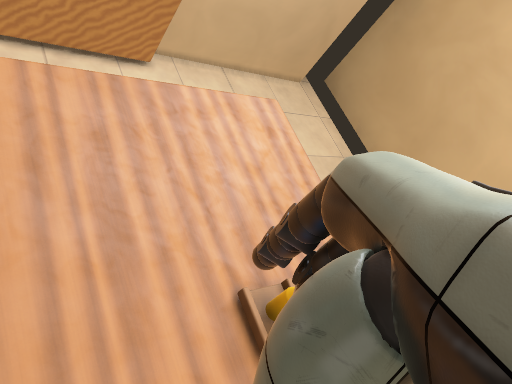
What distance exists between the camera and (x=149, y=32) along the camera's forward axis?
1849 mm

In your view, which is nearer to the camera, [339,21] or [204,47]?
[204,47]

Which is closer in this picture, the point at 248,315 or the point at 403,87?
the point at 248,315

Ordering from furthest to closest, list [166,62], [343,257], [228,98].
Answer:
[166,62] > [228,98] > [343,257]

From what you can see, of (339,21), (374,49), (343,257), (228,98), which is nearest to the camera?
(343,257)

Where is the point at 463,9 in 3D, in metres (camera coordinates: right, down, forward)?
(1.054, -0.927, 2.253)

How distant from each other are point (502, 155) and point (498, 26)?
620 millimetres

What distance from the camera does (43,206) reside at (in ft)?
1.553

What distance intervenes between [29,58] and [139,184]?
1.373 meters

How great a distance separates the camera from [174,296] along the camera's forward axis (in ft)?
1.630

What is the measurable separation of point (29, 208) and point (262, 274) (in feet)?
0.951

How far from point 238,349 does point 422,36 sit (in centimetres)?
236.7

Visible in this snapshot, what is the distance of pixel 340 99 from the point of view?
9.358 ft

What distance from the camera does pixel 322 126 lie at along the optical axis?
8.441 feet

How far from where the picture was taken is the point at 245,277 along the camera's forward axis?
569mm

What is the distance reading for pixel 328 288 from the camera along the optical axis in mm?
90

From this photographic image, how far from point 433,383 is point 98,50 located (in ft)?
6.492

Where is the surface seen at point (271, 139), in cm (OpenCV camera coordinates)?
(2.7, -9.3, 78.3)

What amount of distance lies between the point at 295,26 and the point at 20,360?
2.210 metres

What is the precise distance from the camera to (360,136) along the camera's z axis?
108.00 inches

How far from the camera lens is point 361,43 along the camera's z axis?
2.721 metres

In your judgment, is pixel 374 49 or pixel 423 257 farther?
pixel 374 49

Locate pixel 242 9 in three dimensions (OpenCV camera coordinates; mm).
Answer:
(-63, -852, 2071)
